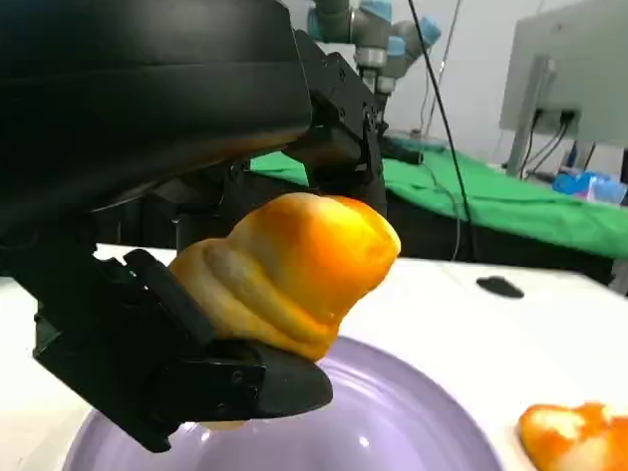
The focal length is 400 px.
Question: Give me the range from the camera to the plate at pixel (393,424). [millimeters]
Answer: 233

Question: How far does the bread at pixel (293,270) lie from the point of view of this shot (millimeters)?
Answer: 107

Question: Quick one: depth of point (605,261) (millimeters)?
Answer: 584

Question: Could you estimate how far point (397,103) is from the camera (millimeters)?
Answer: 1728

Question: Is point (538,404) nearer to the camera than point (471,289), or the other way round?
Answer: point (538,404)

Question: In the actual world, the bread at pixel (293,270) is how far from the plate at pixel (393,424) (millimeters)?
Answer: 173

Question: Find the distance between point (538,404) and point (482,100). [millimeters]
Answer: 1743

Question: Estimate how far from the lens point (532,50) is. [millimeters]
Answer: 1145

